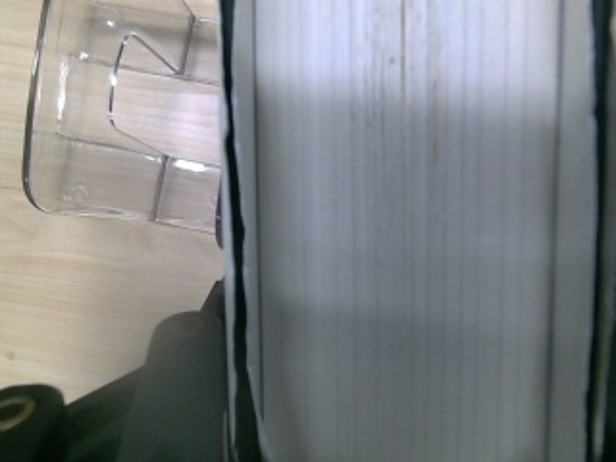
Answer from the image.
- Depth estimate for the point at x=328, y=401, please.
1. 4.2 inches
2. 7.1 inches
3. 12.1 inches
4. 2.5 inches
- 4
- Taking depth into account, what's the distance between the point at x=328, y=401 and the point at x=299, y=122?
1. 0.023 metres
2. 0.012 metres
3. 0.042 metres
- 3
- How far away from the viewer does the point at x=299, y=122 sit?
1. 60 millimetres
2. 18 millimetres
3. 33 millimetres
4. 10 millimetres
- 1
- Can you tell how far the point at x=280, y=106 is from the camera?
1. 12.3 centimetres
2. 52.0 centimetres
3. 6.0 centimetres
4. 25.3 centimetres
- 3
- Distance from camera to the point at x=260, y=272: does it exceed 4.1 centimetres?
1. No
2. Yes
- 2
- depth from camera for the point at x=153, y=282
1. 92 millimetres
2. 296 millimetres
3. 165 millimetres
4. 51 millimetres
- 2
